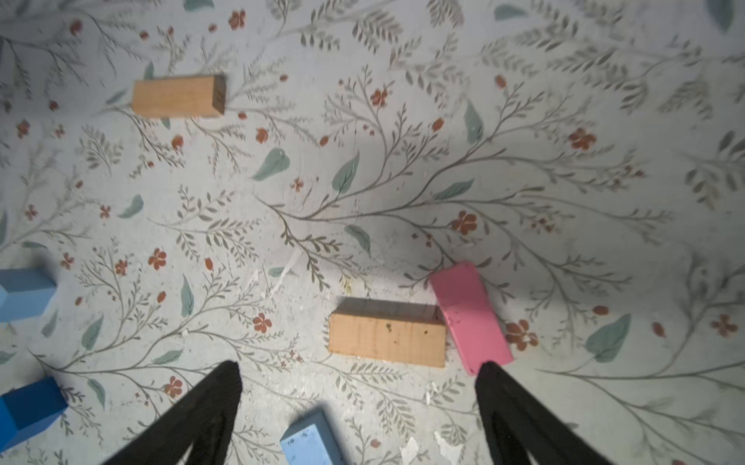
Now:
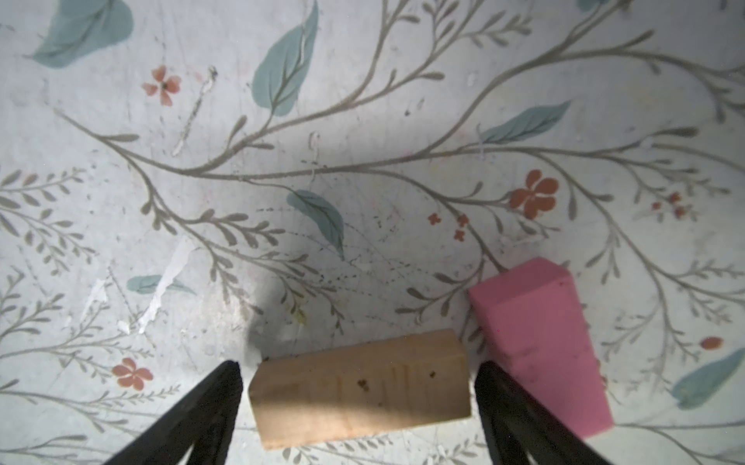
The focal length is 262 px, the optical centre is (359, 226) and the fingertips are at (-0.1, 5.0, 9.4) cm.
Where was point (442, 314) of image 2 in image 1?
[424, 289]
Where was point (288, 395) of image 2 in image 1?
[348, 322]
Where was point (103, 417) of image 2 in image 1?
[242, 350]
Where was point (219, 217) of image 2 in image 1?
[313, 238]
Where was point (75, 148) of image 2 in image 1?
[259, 210]
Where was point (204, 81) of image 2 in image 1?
[313, 182]
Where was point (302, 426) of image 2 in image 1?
[351, 343]
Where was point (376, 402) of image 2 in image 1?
[393, 340]
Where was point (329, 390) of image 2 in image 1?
[370, 325]
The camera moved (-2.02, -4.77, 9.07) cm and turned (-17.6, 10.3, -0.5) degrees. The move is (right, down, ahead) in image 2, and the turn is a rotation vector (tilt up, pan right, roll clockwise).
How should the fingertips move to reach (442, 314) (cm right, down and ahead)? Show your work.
In image 1: (424, 289)
Lens distortion: small
Corrected for the turn = (424, 289) rotated by (17.6, -10.3, 0.5) degrees = (374, 207)
Parallax in y = 207 - 314 = -107 px
Pixels from centre = 207 - 226 = -19 px
Depth = (focal length · move down - pixels from centre · move ahead) / parallax = (262 · (-4.77) - (-19) · 9.07) / (-107) = (-1249.74 - (-172.33)) / (-107) = -1077.41 / (-107) = 10.1 cm
Right of the camera ≈ 3.2 cm
Down from the camera ≈ 3.2 cm
Offset = (right, down, depth) - fingertips = (3.2, 3.2, 10.1) - (-0.1, 5.0, 9.4) = (3.3, -1.8, 0.7) cm
Between the fingers? maybe
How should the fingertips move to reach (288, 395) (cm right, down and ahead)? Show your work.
In image 1: (348, 322)
Lens distortion: small
Corrected for the turn = (348, 322) rotated by (17.6, -10.3, 0.5) degrees = (301, 238)
Parallax in y = 238 - 395 = -157 px
Pixels from centre = 238 - 226 = 12 px
Depth = (focal length · move down - pixels from centre · move ahead) / parallax = (262 · (-4.77) - 12 · 9.07) / (-157) = (-1249.74 - 108.84) / (-157) = -1358.58 / (-157) = 8.7 cm
Right of the camera ≈ -2.3 cm
Down from the camera ≈ 5.2 cm
Offset = (right, down, depth) - fingertips = (-2.3, 5.2, 8.7) - (-0.1, 5.0, 9.4) = (-2.2, 0.2, -0.7) cm
Between the fingers? maybe
